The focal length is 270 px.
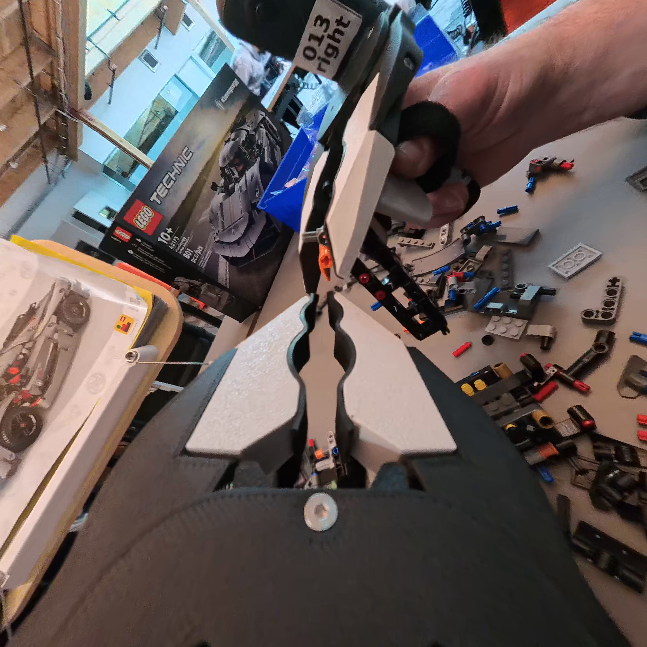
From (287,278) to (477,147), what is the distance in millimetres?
380

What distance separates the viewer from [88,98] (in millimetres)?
4957

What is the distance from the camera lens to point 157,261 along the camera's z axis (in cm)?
44.2

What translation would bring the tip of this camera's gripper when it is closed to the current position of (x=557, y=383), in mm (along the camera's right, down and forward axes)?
(148, 54, 21)

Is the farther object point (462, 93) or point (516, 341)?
point (516, 341)

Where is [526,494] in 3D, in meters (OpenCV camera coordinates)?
(0.041, 0.035, 0.055)

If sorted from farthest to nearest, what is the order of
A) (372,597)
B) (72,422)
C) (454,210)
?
(72,422), (454,210), (372,597)

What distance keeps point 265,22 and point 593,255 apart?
25.5 centimetres

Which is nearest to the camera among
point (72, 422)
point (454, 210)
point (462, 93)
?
point (462, 93)

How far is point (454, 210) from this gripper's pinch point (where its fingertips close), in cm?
11.7

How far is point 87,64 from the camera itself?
4.61 m

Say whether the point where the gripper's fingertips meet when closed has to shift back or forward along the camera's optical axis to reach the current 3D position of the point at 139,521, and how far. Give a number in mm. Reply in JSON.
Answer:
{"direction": "back", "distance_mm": 100}

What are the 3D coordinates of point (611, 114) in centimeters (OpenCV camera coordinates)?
(17.9, -13.0, 16.8)

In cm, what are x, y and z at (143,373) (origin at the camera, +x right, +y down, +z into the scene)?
(-17.7, 4.9, 26.7)

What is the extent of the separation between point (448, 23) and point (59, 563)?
398.7 cm

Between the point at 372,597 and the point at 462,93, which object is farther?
the point at 462,93

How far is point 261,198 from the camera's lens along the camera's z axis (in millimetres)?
506

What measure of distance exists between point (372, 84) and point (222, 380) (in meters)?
0.15

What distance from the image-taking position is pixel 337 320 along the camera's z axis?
11.2 centimetres

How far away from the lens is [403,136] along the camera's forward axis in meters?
0.13

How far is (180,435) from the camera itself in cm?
6.7

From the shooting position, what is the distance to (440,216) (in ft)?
0.65

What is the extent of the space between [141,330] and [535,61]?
0.35 m

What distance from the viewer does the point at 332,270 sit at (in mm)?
409

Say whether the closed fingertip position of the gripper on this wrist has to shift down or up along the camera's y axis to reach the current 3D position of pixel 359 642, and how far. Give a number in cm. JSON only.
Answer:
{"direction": "down", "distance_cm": 5.8}

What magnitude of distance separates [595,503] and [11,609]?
16.87 inches

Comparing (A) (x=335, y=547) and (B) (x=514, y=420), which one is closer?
(A) (x=335, y=547)
